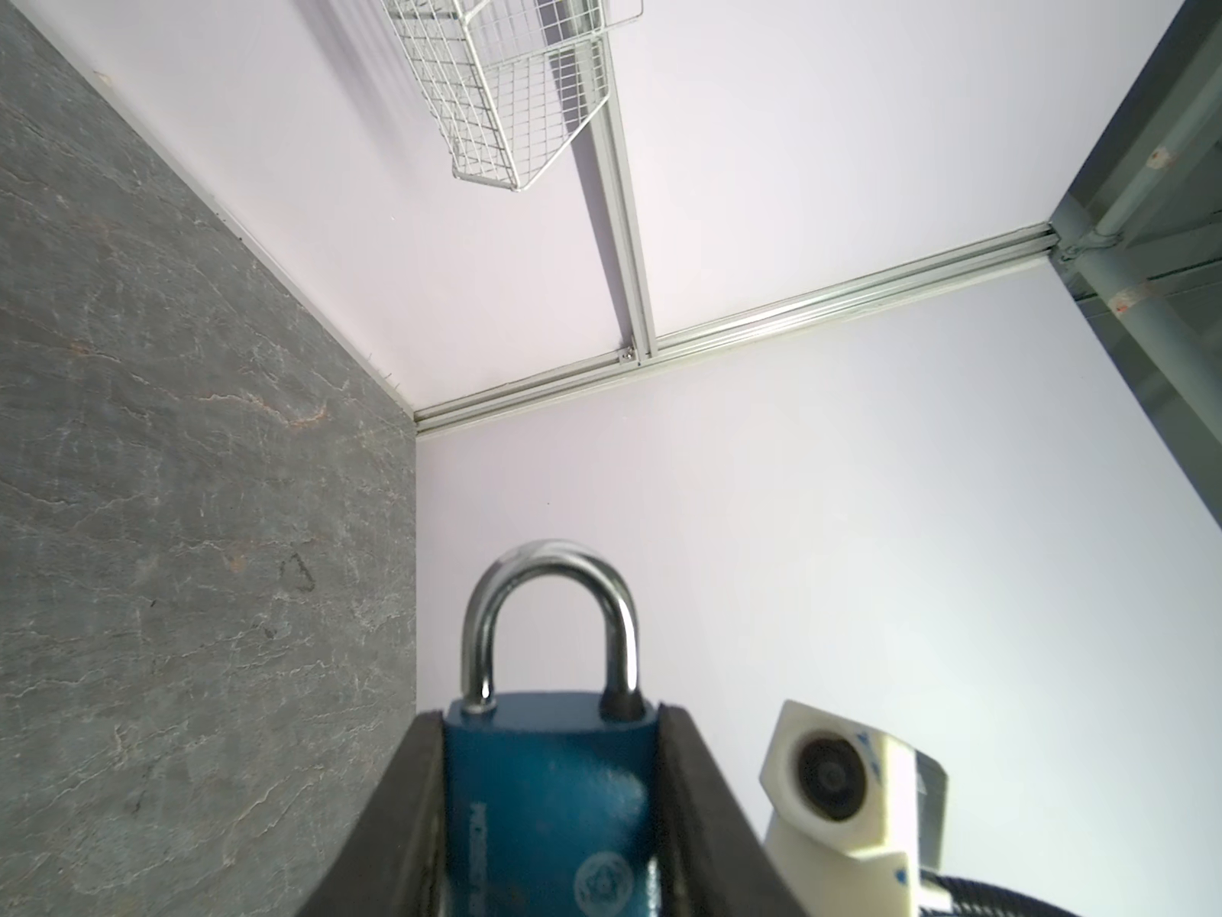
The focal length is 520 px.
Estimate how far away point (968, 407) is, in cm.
67.1
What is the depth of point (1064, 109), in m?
0.57
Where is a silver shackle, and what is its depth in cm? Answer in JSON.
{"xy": [538, 558], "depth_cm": 9.0}
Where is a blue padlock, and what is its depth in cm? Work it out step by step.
Pixel: (547, 759)
Edges: (444, 730), (656, 727)
Size in the image = sqrt((656 - 444)^2 + (730 - 727)^2) = 212 px
Actual size: about 3.5 cm
Distance from the camera = focal length * actual size / size in the image = 520 * 3.5 / 212 = 8.6 cm
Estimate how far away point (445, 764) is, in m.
0.09
